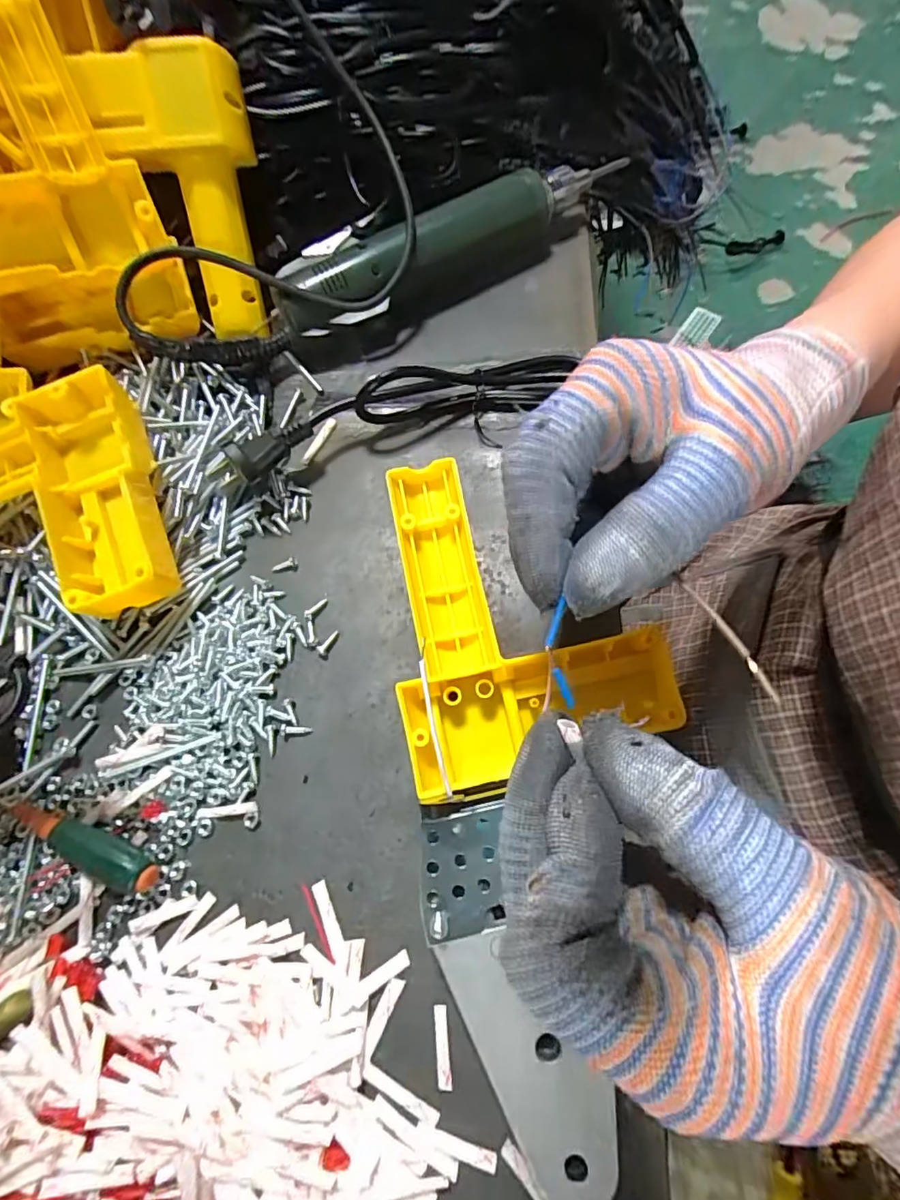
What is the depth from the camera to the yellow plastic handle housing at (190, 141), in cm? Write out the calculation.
Edges: (137, 41), (265, 335)
Physical size across the line of sight ≈ 18.2 cm
Apparent size = √((265 - 137)² + (335 - 41)²) = 321 px
Focal length ≈ 540 px
Distance = focal length · physical size / apparent size = 540 · 18.2 / 321 = 30.6 cm
